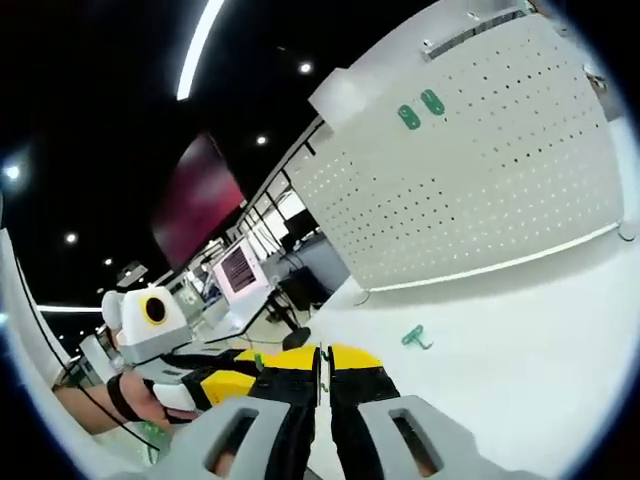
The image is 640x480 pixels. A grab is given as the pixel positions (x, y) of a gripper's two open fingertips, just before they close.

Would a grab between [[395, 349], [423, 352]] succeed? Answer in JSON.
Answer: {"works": false, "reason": "misses"}

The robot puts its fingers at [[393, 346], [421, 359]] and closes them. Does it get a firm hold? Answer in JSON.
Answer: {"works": false, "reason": "misses"}

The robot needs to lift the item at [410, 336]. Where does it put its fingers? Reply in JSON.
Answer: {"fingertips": [[411, 328], [425, 355]]}

